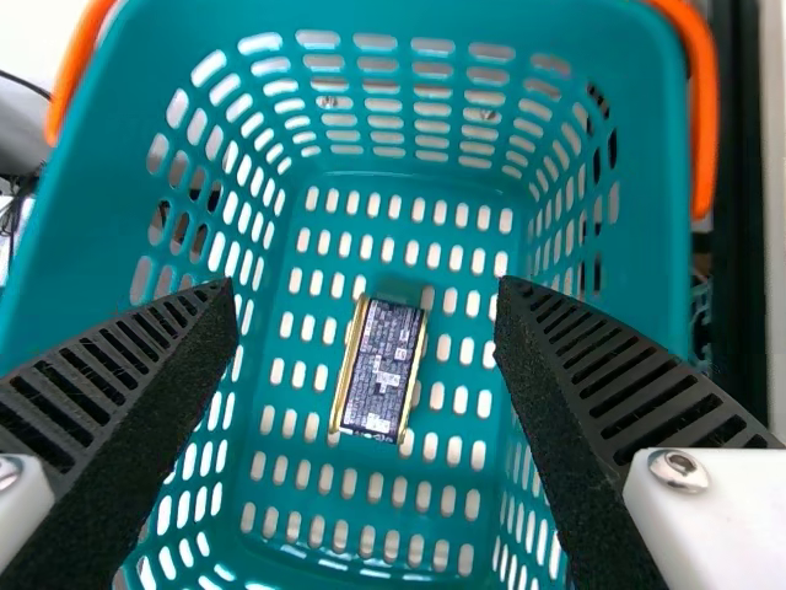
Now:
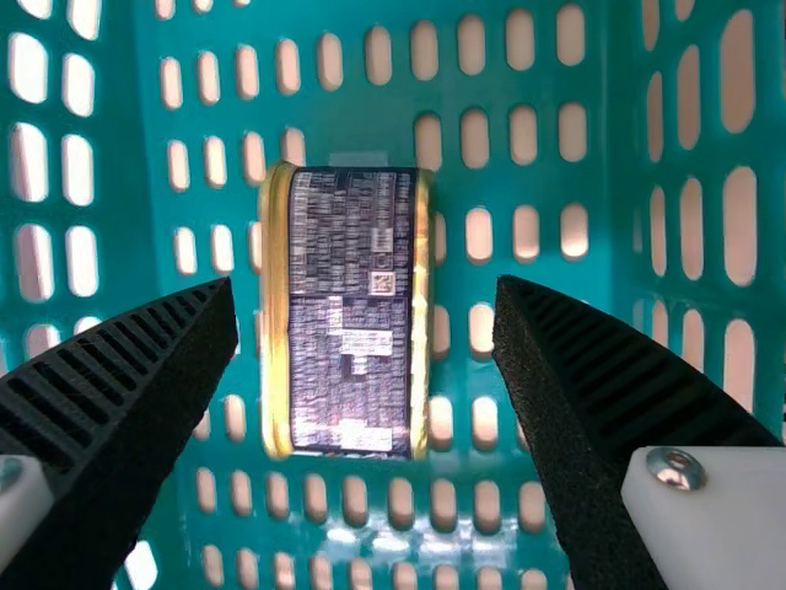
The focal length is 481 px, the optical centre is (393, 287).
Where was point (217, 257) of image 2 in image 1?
[303, 331]
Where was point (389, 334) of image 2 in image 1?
[399, 377]
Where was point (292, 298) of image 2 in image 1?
[359, 352]
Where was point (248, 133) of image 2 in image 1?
[337, 273]
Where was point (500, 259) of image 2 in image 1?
[452, 361]
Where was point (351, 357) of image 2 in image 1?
[380, 384]
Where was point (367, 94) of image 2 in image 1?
[403, 269]
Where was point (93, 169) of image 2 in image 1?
[262, 274]
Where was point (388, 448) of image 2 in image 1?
[387, 431]
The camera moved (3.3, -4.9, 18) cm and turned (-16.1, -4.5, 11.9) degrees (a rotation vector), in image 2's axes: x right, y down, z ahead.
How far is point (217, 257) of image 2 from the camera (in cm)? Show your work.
In image 1: (303, 331)
Lens distortion: small
With the camera's turn undone = (303, 331) rotated by (16.1, 4.5, -11.9) degrees = (338, 210)
Disparity in x = 338 - 217 = 121 px
Pixels from centre = 338 - 393 = -55 px
Depth = (focal length × move right - pixels from centre × move ahead) / disparity = (481 × 3.3 - (-55) × 18) / 121 = (1587.3 - (-990)) / 121 = 2577.3 / 121 = 21.3 cm
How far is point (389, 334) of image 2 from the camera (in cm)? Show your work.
In image 1: (399, 377)
Lens distortion: small
With the camera's turn undone = (399, 377) rotated by (16.1, 4.5, -11.9) degrees = (441, 235)
Disparity in y = 235 - 334 = -99 px
Pixels from centre = 235 - 287 = -52 px
Depth = (focal length × move down - pixels from centre × move ahead) / disparity = (481 × (-4.9) - (-52) × 18) / (-99) = (-2356.9 - (-936)) / (-99) = -1420.9 / (-99) = 14.4 cm
